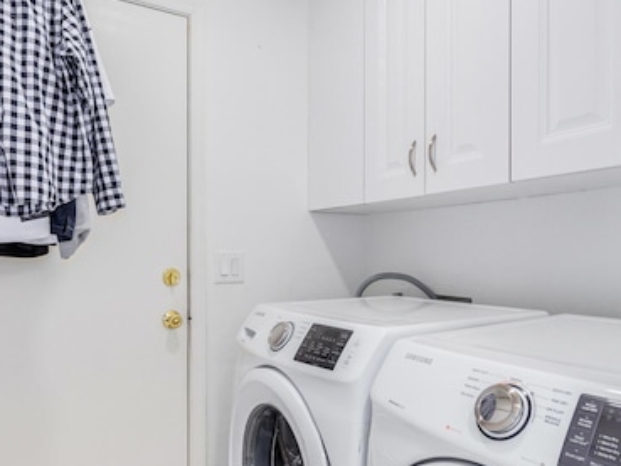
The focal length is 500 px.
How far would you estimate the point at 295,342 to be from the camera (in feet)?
4.30

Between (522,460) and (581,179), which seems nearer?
(522,460)

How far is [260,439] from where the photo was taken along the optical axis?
1493 millimetres

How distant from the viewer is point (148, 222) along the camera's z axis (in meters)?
1.78

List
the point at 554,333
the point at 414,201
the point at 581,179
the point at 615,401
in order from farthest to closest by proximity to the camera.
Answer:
the point at 414,201 → the point at 581,179 → the point at 554,333 → the point at 615,401

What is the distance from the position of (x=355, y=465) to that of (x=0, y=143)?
45.1 inches

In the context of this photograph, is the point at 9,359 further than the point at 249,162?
No

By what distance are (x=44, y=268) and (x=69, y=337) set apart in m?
0.24

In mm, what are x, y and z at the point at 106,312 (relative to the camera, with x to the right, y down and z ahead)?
(-703, 275, 1689)

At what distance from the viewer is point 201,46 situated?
6.23 feet

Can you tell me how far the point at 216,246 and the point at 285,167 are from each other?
0.45 m

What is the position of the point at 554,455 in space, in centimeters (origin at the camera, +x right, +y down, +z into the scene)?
(34, 31, 68)

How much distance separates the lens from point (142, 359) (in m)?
1.75

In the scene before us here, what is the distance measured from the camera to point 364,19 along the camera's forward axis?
1845 millimetres

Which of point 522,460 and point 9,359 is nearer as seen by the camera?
point 522,460

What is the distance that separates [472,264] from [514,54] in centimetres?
78

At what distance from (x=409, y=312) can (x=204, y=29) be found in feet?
4.27

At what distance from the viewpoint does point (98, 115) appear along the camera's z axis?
56.1 inches

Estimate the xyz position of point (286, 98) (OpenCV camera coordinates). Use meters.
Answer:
(-0.10, -0.56, 2.10)

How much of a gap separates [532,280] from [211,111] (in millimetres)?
1301

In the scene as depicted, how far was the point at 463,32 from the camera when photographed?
4.80 ft

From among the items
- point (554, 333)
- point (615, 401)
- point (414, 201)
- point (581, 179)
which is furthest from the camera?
point (414, 201)

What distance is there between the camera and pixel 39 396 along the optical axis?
1.57m
